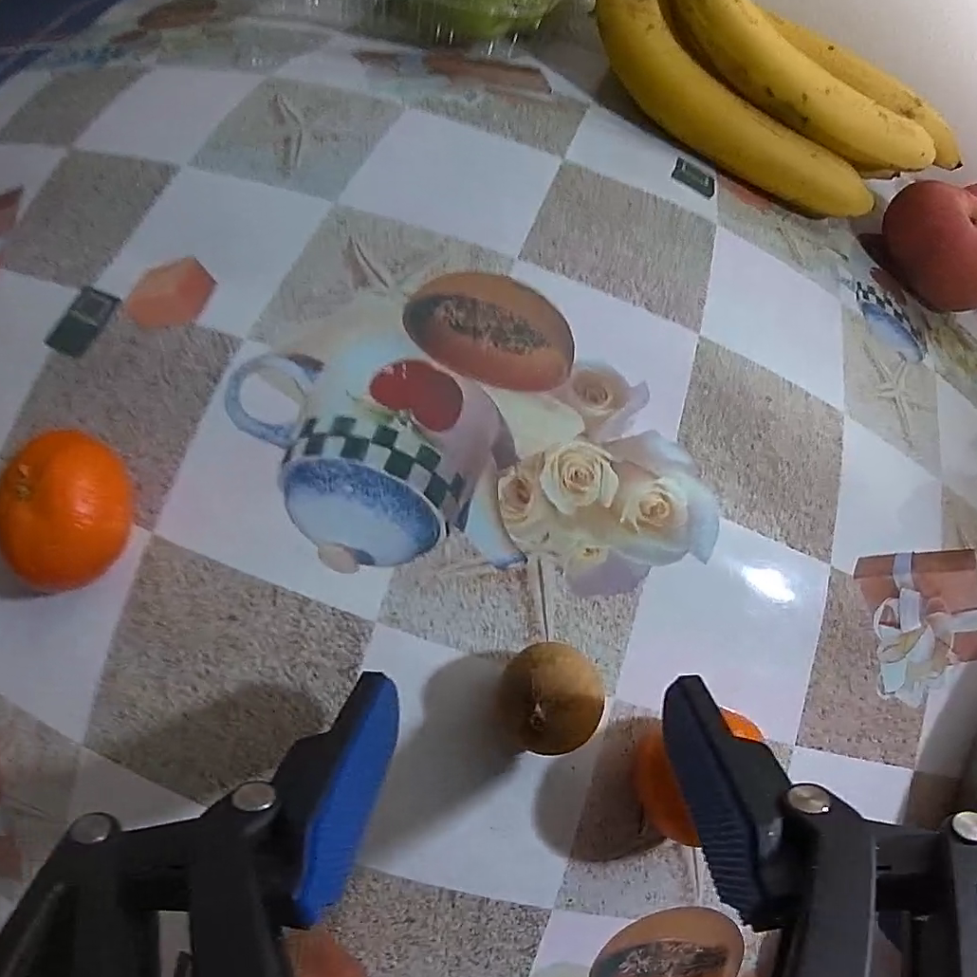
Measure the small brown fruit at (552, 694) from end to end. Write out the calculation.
True size ≈ 2.7 cm
Opposite edges: (552, 641), (552, 756)
Apparent size = 756 − 641 = 115 px
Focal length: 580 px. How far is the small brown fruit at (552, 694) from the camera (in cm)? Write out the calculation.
Depth = focal length × true size / apparent size = 580 × 2.7 / 115 = 13.6 cm
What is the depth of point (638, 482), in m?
0.168
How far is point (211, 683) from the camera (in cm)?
12.7
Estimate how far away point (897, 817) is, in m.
0.165
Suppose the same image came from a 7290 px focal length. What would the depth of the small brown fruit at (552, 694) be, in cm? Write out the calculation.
Depth = focal length × true size / apparent size = 7290 × 2.7 / 115 = 171.2 cm
